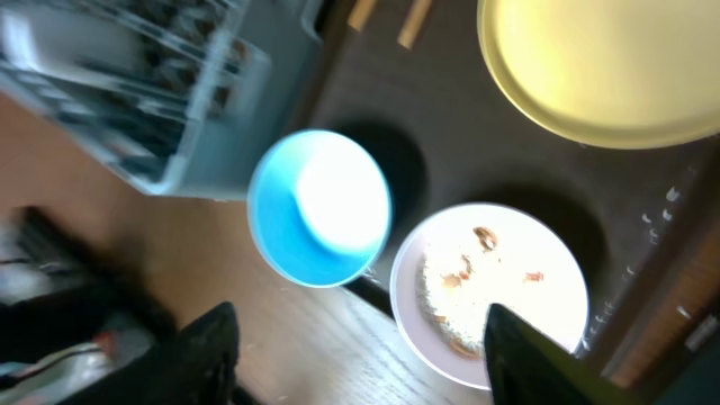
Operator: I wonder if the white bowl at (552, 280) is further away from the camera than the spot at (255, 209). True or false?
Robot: false
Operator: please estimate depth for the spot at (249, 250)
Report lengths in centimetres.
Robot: about 36.1 centimetres
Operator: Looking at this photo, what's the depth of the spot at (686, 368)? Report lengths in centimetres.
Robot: about 22.9 centimetres
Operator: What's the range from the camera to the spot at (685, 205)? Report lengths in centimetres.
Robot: about 22.8 centimetres
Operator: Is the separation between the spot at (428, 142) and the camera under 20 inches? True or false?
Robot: true
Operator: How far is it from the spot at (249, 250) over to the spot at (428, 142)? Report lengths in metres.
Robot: about 0.202 metres
